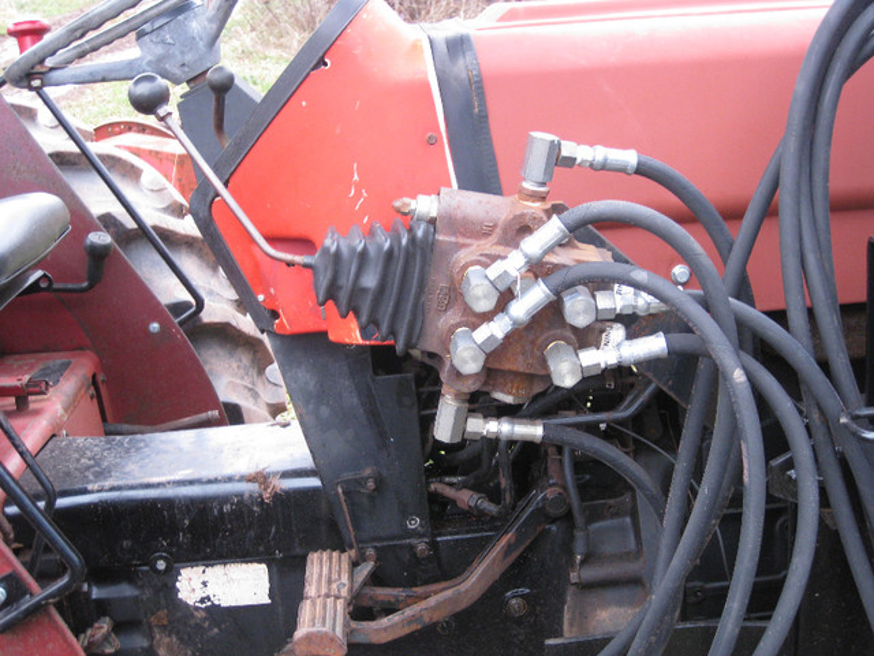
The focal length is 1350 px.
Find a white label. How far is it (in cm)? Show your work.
Position in the image: (224, 585)
Edges: (176, 585), (269, 584)
Apparent span = √((269 − 176)² + (585 − 584)²) = 93 px
True span ≈ 12.6 cm
Depth = focal length × true span / apparent span = 1350 × 12.6 / 93 = 182.9 cm
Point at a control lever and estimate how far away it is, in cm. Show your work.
Position in the image: (159, 108)
Edges: (134, 78), (288, 265)
Apparent span = √((288 − 134)² + (265 − 78)²) = 242 px
True span ≈ 27.9 cm
Depth = focal length × true span / apparent span = 1350 × 27.9 / 242 = 155.6 cm
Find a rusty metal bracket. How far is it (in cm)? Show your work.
Position in the image: (455, 589)
Edges: (351, 641), (561, 491)
Apparent span = √((561 − 351)² + (641 − 491)²) = 258 px
True span ≈ 33.9 cm
Depth = focal length × true span / apparent span = 1350 × 33.9 / 258 = 177.4 cm
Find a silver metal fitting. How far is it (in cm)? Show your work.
Position in the image: (623, 354)
Edges: (581, 364), (667, 343)
Apparent span = √((667 − 581)² + (364 − 343)²) = 89 px
True span ≈ 9.8 cm
Depth = focal length × true span / apparent span = 1350 × 9.8 / 89 = 148.7 cm
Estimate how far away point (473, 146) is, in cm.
167.5
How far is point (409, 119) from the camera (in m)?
1.644
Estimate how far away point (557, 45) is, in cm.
168.8
